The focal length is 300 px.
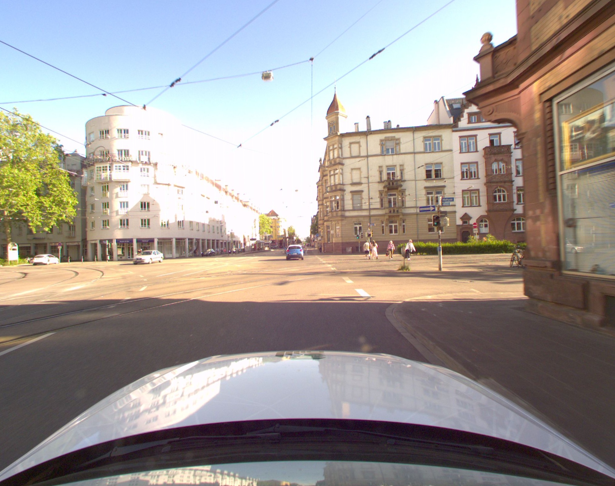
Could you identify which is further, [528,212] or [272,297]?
[272,297]

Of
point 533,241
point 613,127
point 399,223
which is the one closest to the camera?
point 613,127

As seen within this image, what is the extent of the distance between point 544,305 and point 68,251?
71507mm

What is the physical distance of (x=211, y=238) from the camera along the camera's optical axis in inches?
2580

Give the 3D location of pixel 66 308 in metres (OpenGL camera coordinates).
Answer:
(-6.30, -1.69, -7.53)

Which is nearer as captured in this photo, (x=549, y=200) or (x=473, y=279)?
(x=549, y=200)

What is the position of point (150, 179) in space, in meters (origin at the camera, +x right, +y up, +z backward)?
(-25.48, 10.14, -46.92)

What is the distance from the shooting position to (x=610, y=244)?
15.9ft

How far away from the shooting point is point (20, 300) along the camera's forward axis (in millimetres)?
9277

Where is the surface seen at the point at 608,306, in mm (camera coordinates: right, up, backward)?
(4511, -933, -4675)

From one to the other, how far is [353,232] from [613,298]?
40056 mm

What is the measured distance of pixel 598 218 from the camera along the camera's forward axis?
502 centimetres

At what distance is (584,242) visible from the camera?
5302 mm

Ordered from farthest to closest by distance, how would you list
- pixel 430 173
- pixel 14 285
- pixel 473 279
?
pixel 430 173
pixel 14 285
pixel 473 279

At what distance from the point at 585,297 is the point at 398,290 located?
204 inches

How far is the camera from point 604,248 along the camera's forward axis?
4.95 m

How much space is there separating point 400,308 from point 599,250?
137 inches

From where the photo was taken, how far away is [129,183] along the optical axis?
45.9m

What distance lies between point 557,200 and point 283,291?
7.06 meters

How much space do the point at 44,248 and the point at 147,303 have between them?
67.7 m

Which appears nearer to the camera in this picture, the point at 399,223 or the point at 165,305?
the point at 165,305

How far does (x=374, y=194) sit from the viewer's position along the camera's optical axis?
4392 cm

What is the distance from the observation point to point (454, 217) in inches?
1682
